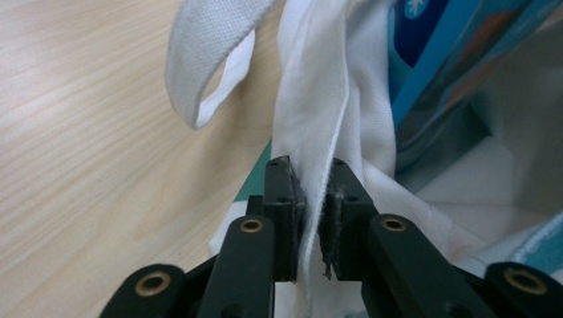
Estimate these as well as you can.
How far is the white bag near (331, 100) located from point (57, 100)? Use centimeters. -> 19.3 centimetres
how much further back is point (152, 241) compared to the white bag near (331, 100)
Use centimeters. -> 5.7 centimetres
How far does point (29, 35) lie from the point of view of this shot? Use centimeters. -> 22.2 centimetres
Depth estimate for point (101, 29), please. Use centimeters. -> 23.4 centimetres
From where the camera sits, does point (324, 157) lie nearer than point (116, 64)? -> yes
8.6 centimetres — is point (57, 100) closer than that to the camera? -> no
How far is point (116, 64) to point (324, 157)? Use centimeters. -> 19.9 centimetres
